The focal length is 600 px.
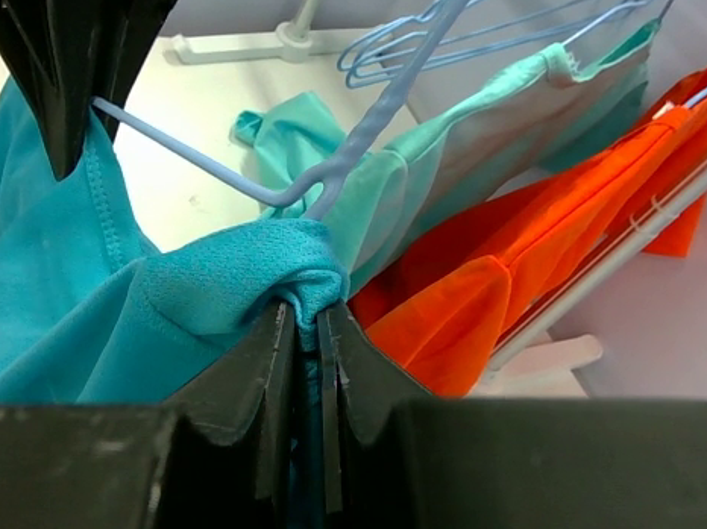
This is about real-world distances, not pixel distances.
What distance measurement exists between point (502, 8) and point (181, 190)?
471mm

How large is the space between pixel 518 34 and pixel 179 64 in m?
0.428

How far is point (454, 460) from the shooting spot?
0.035 m

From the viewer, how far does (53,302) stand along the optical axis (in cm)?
22.1

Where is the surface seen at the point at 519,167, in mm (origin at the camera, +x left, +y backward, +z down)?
(-163, -600, -97)

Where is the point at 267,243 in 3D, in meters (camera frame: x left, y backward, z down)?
(0.019, -0.129, -0.005)

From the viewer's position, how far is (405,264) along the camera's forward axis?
0.589 metres

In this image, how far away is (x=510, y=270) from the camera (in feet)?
1.093

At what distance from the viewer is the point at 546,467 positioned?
0.033 meters

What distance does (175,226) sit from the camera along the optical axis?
58.8 centimetres

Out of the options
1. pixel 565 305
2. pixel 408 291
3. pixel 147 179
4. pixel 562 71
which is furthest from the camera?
pixel 147 179

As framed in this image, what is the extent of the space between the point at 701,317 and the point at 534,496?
686 millimetres

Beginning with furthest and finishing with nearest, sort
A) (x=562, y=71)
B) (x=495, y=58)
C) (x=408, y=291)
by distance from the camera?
(x=495, y=58) > (x=408, y=291) > (x=562, y=71)

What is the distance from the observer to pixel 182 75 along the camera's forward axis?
71.7cm

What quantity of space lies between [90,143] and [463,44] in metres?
0.692

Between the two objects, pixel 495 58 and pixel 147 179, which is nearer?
pixel 147 179

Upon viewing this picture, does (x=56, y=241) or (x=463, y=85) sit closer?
(x=56, y=241)

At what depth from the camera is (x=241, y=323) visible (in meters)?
0.130

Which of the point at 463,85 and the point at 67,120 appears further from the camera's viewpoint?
the point at 463,85

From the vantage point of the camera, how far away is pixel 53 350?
0.557 feet

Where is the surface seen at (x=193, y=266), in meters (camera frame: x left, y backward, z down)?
(0.035, -0.130, 0.000)

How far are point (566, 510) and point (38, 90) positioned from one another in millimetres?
249

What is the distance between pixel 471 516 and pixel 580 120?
0.611 metres
